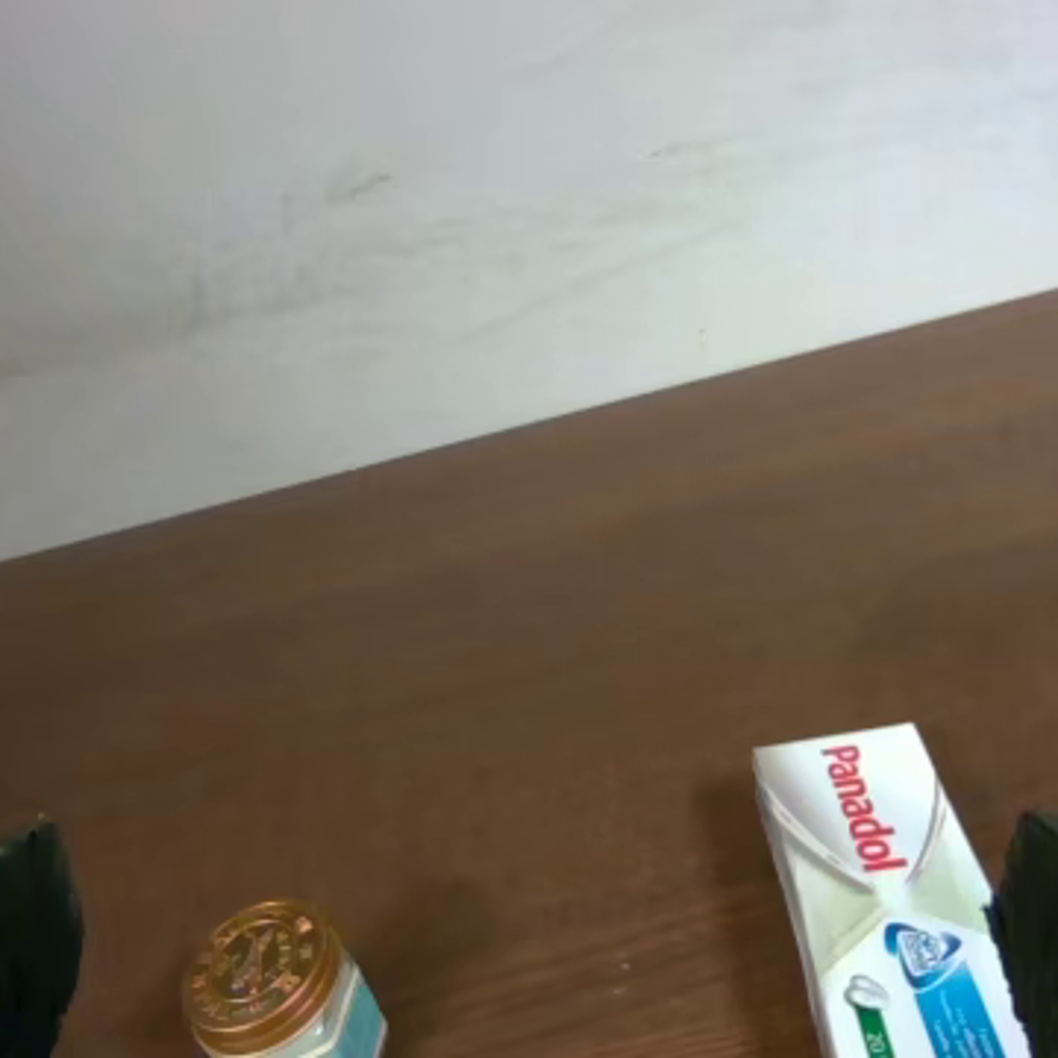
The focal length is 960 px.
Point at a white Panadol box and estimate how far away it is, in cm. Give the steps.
Location: (880, 871)
Opposite edges: (795, 927), (985, 878)
Size in the image = sqrt((985 - 795)**2 + (927 - 878)**2) = 196 px
Actual size ~ 5.0 cm
Distance = focal length * actual size / size in the image = 960 * 5.0 / 196 = 24.5 cm
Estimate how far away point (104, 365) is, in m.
0.600
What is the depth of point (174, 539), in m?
0.617
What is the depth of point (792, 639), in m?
0.386
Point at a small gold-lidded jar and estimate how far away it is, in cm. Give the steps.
Location: (280, 1000)
Opposite edges: (186, 978), (360, 978)
Size in the image = 360 - 186 = 174 px
Actual size ~ 4.4 cm
Distance = focal length * actual size / size in the image = 960 * 4.4 / 174 = 24.3 cm
